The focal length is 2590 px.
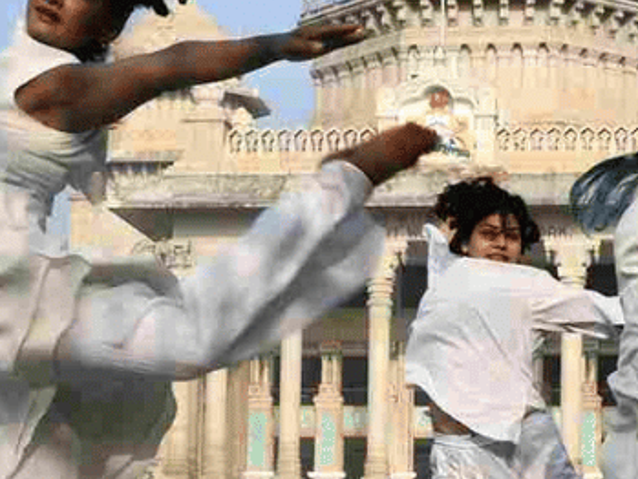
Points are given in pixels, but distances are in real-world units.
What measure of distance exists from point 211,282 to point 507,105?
53715 mm

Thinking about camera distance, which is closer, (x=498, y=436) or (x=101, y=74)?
(x=101, y=74)

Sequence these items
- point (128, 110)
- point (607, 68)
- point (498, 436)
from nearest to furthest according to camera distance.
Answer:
point (128, 110) → point (498, 436) → point (607, 68)

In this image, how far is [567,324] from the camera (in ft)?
28.2

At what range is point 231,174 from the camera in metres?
54.8

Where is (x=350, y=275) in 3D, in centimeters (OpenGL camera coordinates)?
(8, -9, -640)

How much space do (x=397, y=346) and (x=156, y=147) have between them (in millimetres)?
7150

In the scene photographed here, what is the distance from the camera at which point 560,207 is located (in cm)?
5440

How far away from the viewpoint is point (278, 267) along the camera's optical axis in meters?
6.11

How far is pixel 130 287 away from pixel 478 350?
2335 mm

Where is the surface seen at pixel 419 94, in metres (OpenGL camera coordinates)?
(2.04, 2.95, -52.78)

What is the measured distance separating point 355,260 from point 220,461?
49.7 metres

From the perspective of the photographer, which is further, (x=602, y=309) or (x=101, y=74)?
(x=602, y=309)

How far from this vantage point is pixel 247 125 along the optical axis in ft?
188

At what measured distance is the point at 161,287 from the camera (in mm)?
6383

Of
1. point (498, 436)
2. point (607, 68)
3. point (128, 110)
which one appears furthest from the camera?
point (607, 68)

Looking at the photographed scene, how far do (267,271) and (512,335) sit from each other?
248 cm

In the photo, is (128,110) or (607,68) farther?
(607,68)

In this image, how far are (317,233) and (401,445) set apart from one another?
5058 centimetres

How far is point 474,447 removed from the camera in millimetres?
8293

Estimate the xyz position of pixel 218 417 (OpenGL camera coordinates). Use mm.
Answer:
(-2169, -3844, -55844)

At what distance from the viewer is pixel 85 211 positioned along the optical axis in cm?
6241

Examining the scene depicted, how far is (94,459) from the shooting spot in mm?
6629
